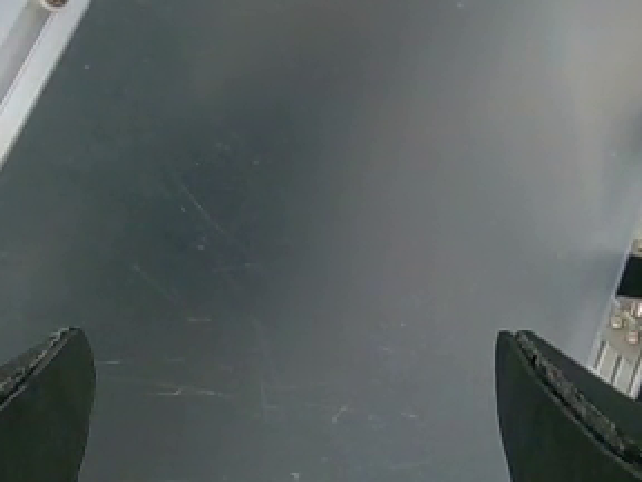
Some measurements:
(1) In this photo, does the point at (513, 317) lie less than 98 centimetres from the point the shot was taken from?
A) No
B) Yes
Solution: B
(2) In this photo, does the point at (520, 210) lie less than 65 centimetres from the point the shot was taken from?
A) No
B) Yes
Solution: B
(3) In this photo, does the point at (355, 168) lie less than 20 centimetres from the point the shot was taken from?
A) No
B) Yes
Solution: A
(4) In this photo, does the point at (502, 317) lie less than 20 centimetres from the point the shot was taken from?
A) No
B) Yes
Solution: A
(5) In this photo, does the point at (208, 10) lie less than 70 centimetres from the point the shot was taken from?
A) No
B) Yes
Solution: B
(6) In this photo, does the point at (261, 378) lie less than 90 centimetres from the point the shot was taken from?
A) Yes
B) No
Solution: A
